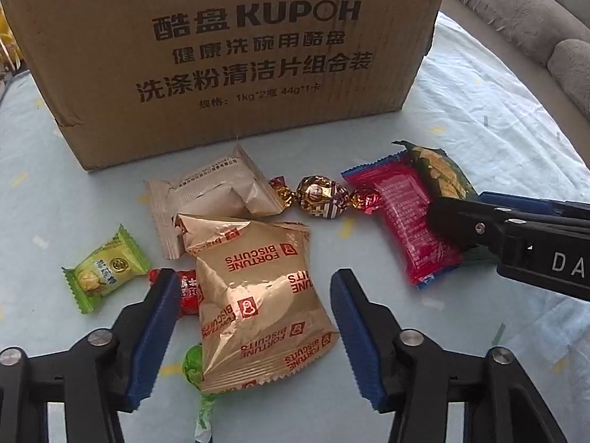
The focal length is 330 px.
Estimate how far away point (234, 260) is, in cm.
12.2
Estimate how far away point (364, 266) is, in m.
0.157
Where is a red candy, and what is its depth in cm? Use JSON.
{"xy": [189, 306], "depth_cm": 13.8}
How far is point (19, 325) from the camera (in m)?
0.135
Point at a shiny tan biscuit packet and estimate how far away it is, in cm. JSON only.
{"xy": [266, 325], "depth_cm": 10.5}
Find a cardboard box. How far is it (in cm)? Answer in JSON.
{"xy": [180, 18], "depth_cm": 12.8}
